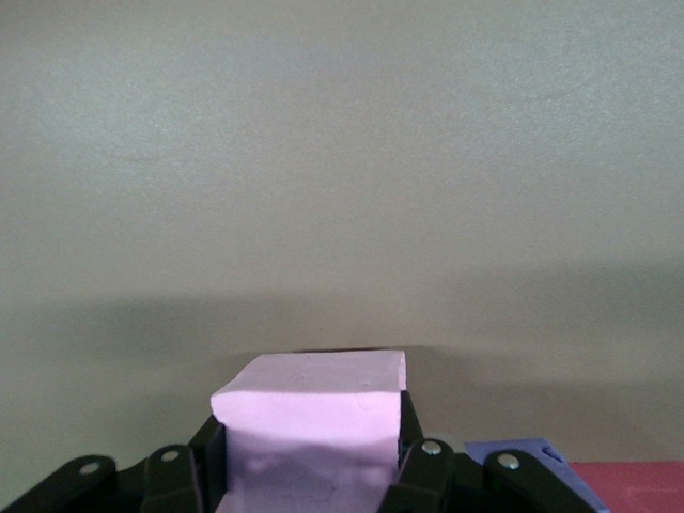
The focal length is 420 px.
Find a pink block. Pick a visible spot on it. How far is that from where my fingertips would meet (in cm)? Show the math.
Where the fingertips would meet: at (317, 408), depth ≈ 16.4 cm
Pink block: at (312, 419), depth ≈ 12.0 cm
Forward = object depth − fingertip depth = 12.0 − 16.4 = -4.4 cm
Right of the fingertips ≈ 0.2 cm
Down from the fingertips ≈ -1.3 cm
Distance = √(forward² + right² + down²) = √((-4.4)² + 0.2² + (-1.3)²) = 4.6 cm
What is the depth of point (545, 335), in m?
0.195
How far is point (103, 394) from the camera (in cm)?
22.6
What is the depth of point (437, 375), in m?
0.203
